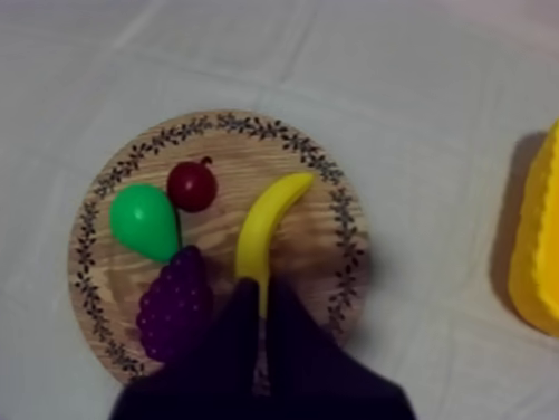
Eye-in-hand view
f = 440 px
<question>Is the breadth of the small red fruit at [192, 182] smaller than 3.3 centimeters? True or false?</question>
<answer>False</answer>
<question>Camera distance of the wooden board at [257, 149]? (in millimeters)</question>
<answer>~438 millimeters</answer>
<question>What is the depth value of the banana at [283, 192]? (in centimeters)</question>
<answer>~39.5 centimeters</answer>
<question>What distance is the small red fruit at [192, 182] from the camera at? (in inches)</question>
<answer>~15.6 inches</answer>
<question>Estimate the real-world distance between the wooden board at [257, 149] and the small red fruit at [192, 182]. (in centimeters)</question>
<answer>~8.0 centimeters</answer>
